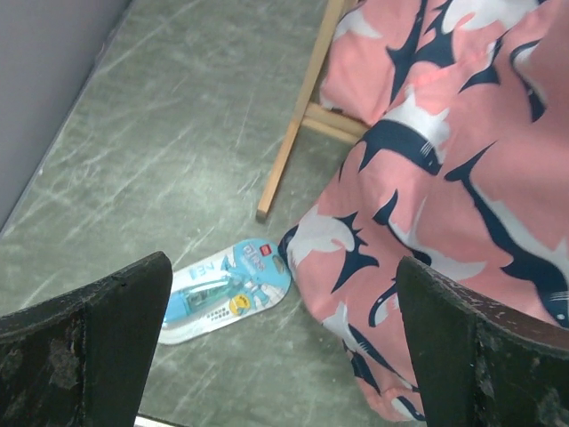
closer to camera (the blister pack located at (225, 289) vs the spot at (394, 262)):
spot at (394, 262)
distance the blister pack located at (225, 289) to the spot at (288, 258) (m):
0.077
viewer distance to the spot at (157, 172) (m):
0.452
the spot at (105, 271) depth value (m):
0.412
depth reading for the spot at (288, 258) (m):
0.427
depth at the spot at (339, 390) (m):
0.411
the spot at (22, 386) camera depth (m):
0.071
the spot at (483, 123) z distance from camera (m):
0.274
